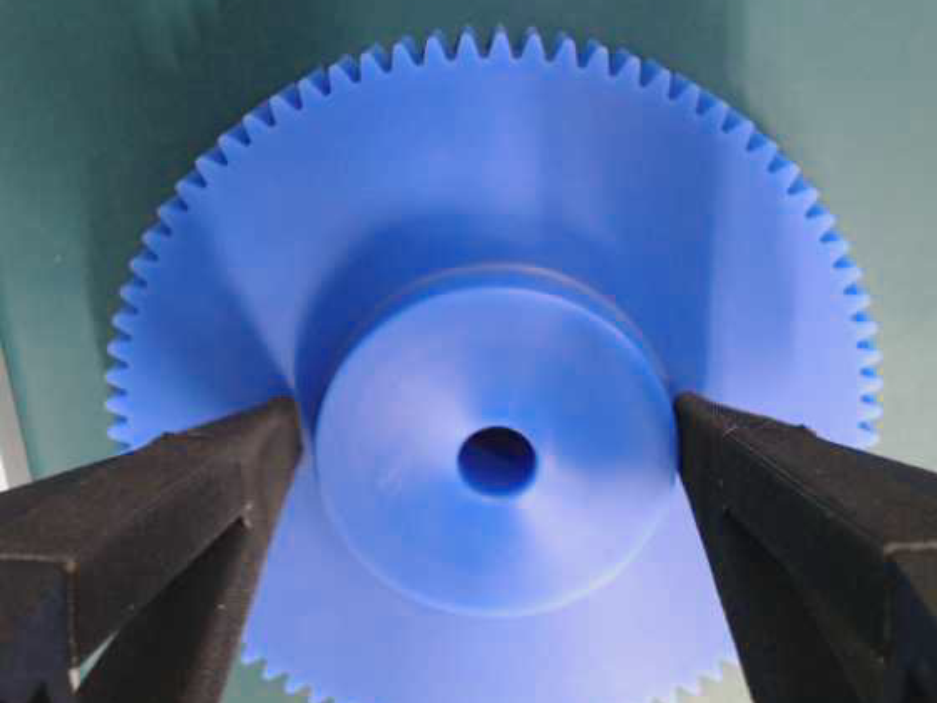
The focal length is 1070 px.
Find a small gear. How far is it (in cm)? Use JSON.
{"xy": [486, 375], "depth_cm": 16.0}
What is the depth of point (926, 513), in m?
0.10
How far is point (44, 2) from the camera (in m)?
0.16
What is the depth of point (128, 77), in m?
0.17
